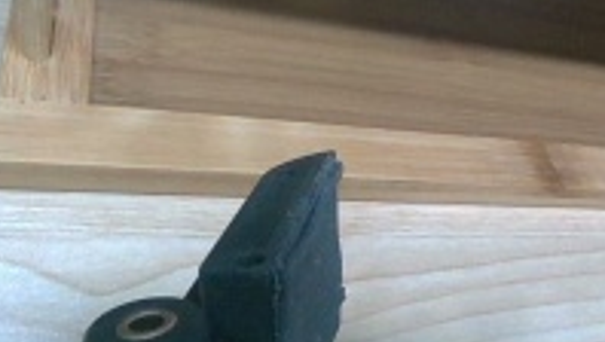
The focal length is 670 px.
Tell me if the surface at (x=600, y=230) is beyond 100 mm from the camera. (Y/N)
Y
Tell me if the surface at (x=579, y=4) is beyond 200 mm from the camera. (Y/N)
Y
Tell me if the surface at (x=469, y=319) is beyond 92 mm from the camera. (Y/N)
Y
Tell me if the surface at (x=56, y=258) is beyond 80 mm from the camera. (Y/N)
Y
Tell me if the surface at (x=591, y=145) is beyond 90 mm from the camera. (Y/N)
Y
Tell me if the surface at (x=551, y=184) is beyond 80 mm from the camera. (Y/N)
Y
